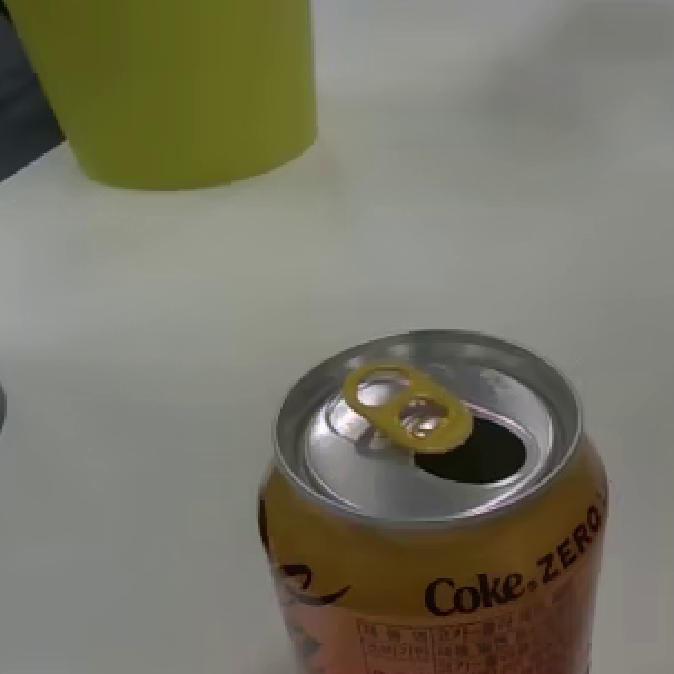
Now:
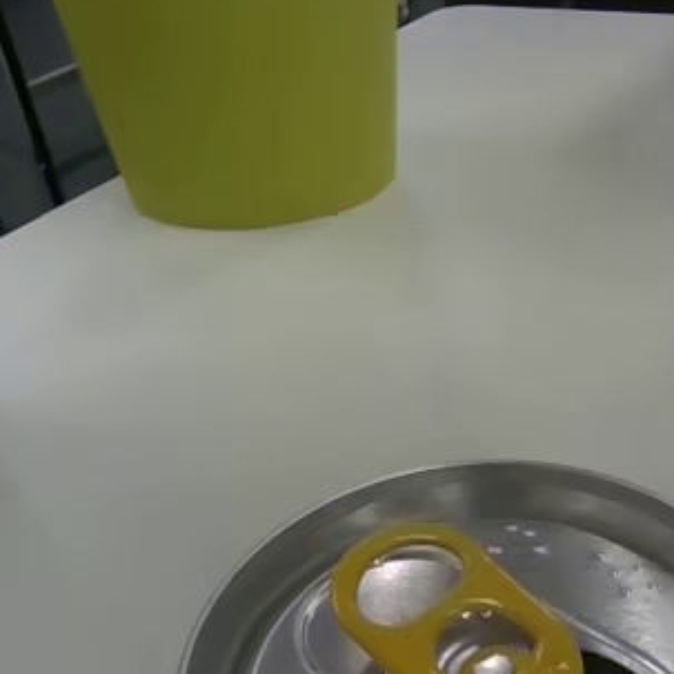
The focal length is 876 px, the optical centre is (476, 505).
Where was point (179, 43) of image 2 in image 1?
[121, 26]
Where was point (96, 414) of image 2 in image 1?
[87, 357]
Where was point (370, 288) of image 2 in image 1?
[308, 238]
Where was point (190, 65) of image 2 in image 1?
[132, 45]
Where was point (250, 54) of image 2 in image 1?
[185, 33]
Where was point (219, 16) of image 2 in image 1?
[156, 1]
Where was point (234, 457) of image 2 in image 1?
[210, 384]
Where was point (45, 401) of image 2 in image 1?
[40, 349]
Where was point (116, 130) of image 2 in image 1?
[66, 104]
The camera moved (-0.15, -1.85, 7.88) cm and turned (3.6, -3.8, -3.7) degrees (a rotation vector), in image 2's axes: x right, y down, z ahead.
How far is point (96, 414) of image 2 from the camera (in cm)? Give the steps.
Match in image 1: (87, 357)
Lens distortion: small
Corrected for the turn = (87, 357) rotated by (-3.6, 3.8, 3.7) degrees = (166, 394)
Disparity in x = 166 − 96 = 70 px
Pixels from centre = 166 − 476 = -310 px
Depth = (focal length × move right − pixels from centre × move ahead) ÷ disparity = (876 × (-0.15) − (-310) × 7.88) ÷ 70 = (-131.4 − (-2442.8)) ÷ 70 = 2311.4 ÷ 70 = 33.0 cm
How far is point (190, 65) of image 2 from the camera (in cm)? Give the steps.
Match in image 1: (132, 45)
Lens distortion: small
Corrected for the turn = (132, 45) rotated by (-3.6, 3.8, 3.7) degrees = (233, 104)
Disparity in x = 233 − 190 = 43 px
Pixels from centre = 233 − 476 = -243 px
Depth = (focal length × move right − pixels from centre × move ahead) ÷ disparity = (876 × (-0.15) − (-243) × 7.88) ÷ 43 = (-131.4 − (-1914.84)) ÷ 43 = 1783.44 ÷ 43 = 41.5 cm
